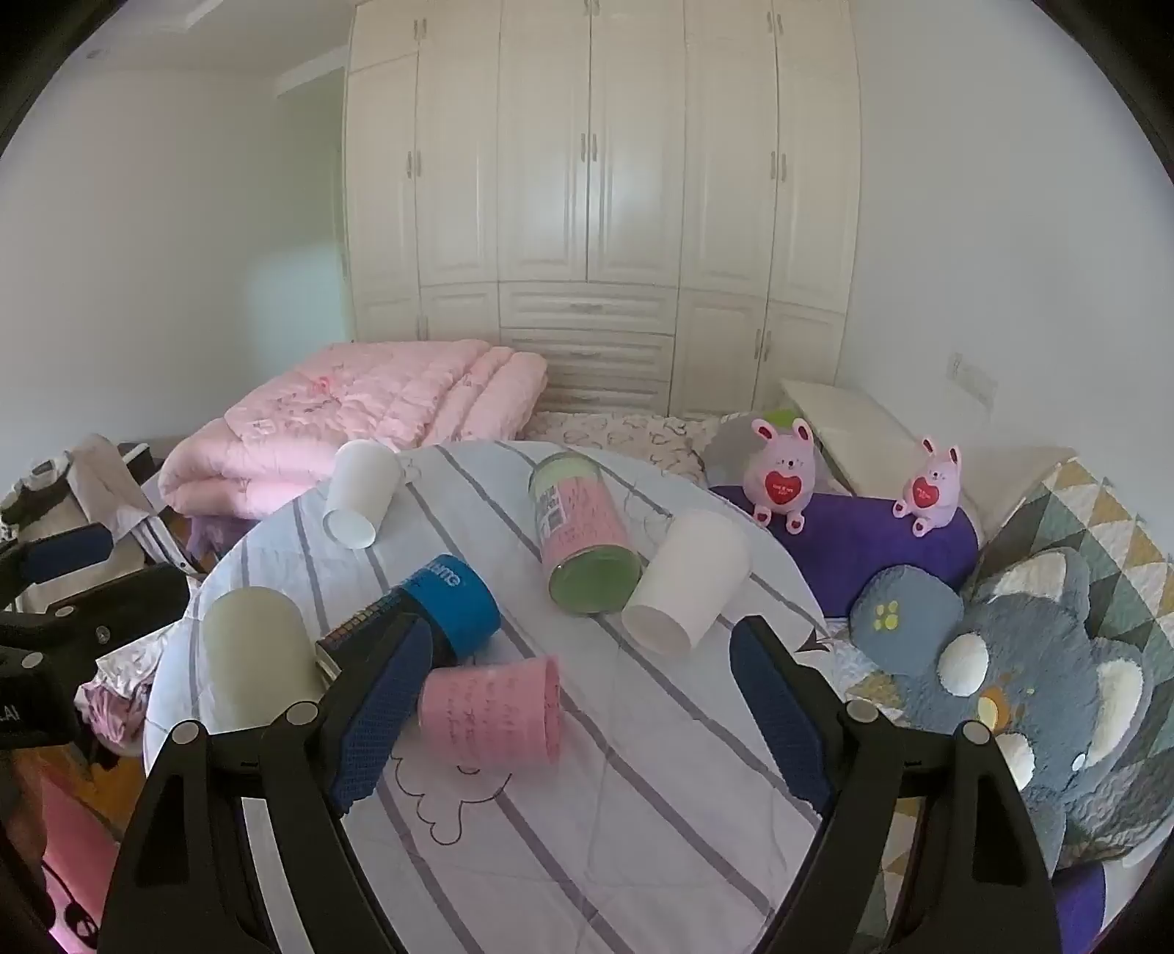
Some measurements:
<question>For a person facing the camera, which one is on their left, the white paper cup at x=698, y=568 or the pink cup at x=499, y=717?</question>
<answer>the white paper cup</answer>
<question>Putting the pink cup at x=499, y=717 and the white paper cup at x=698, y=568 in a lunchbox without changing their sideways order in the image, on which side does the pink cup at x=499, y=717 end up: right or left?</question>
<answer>left</answer>
